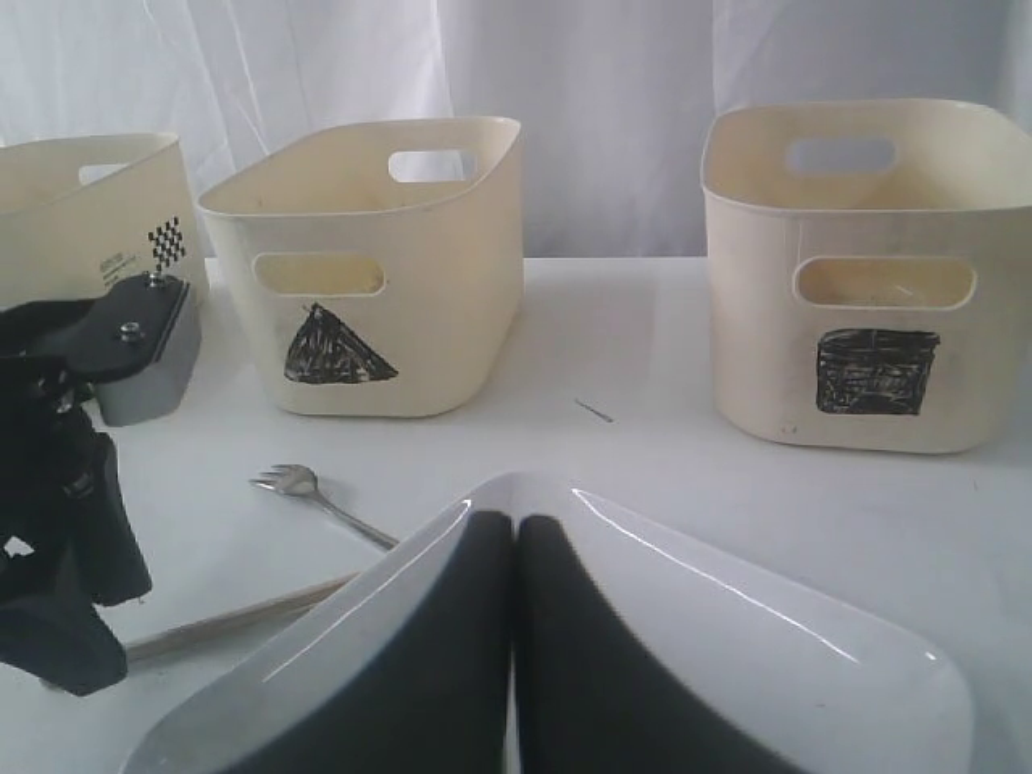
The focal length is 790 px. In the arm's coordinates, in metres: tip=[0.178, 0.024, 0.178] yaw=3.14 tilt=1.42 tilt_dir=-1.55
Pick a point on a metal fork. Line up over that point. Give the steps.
Metal fork: at (315, 492)
Spot straight below the gripper: below the image
Gap right in the image ≈ -0.145 m
Gap up in the image ≈ 0.292 m
Image right, in the arm's axes = (cos(yaw), sin(yaw)) = (cos(3.14), sin(3.14)) = (-1.000, 0.002)
Image up, in the arm's axes = (-sin(yaw), cos(yaw)) = (-0.002, -1.000)
Move = gap right × image right + gap up × image up = -0.145 × (-1.000, 0.002) + 0.292 × (-0.002, -1.000) = (0.144, -0.292) m
Target = tip + move = (0.178, 0.024) + (0.144, -0.292) = (0.322, -0.268) m
Distance to move = √(0.144² + (-0.292)²) = 0.326 m
Lined up to begin with (within 0.02 m)? 0.326 ≥ 0.02, so no
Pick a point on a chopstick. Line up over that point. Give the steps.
Chopstick: at (244, 621)
Spot straight below the gripper: below the image
Gap right in the image ≈ -0.157 m
Gap up in the image ≈ 0.189 m
Image right, in the arm's axes = (cos(yaw), sin(yaw)) = (cos(3.14), sin(3.14)) = (-1.000, 0.002)
Image up, in the arm's axes = (-sin(yaw), cos(yaw)) = (-0.002, -1.000)
Move = gap right × image right + gap up × image up = -0.157 × (-1.000, 0.002) + 0.189 × (-0.002, -1.000) = (0.157, -0.189) m
Target = tip + move = (0.178, 0.024) + (0.157, -0.189) = (0.335, -0.165) m
Distance to move = √(0.157² + (-0.189)²) = 0.246 m
Lined up to begin with (within 0.02 m)? 0.246 ≥ 0.02, so no
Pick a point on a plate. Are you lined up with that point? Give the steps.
Plate: at (757, 629)
Spot straight below the gripper: below the image
Gap right in the image ≈ 0.081 m
Gap up in the image ≈ 0.150 m
Image right, in the arm's axes = (cos(yaw), sin(yaw)) = (cos(3.14), sin(3.14)) = (-1.000, 0.002)
Image up, in the arm's axes = (-sin(yaw), cos(yaw)) = (-0.002, -1.000)
Move = gap right × image right + gap up × image up = 0.081 × (-1.000, 0.002) + 0.150 × (-0.002, -1.000) = (-0.081, -0.150) m
Target = tip + move = (0.178, 0.024) + (-0.081, -0.150) = (0.097, -0.126) m
Distance to move = √((-0.081)² + (-0.150)²) = 0.170 m
Lined up (within 0.02 m)? 0.170 ≥ 0.02, so no
